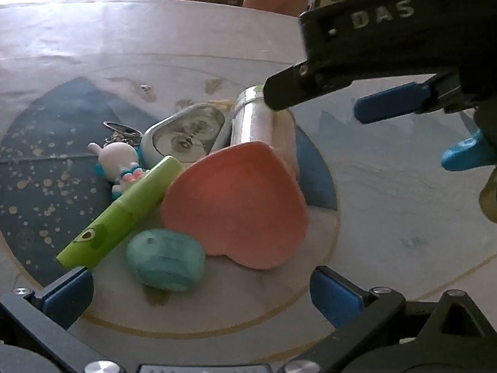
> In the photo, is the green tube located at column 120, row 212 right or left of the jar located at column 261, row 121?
left
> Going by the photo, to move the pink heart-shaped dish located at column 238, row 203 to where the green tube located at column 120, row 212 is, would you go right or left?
left
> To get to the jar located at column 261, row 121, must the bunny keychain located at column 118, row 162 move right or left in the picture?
right
